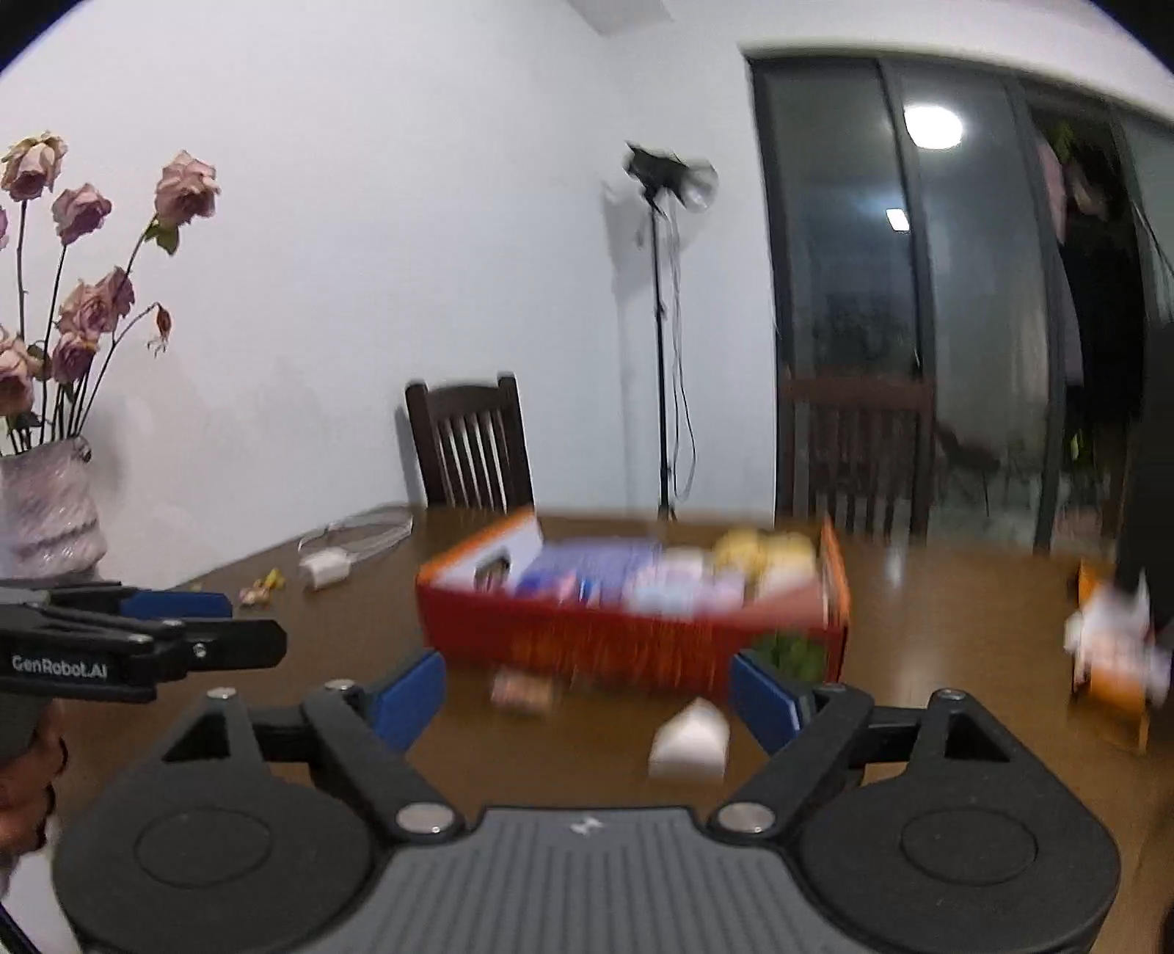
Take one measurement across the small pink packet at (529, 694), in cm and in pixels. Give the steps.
Actual size ~ 4.5 cm
Edges: (492, 685), (554, 700)
Apparent size = sqrt((554 - 492)**2 + (700 - 685)**2) = 64 px
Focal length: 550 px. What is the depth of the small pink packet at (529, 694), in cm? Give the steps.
Distance = focal length * actual size / apparent size = 550 * 4.5 / 64 = 38.7 cm
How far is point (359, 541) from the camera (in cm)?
78.9
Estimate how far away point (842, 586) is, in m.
0.362
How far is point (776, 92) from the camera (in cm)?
156.9
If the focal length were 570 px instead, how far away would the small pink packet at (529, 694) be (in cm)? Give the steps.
Distance = focal length * actual size / apparent size = 570 * 4.5 / 64 = 40.1 cm
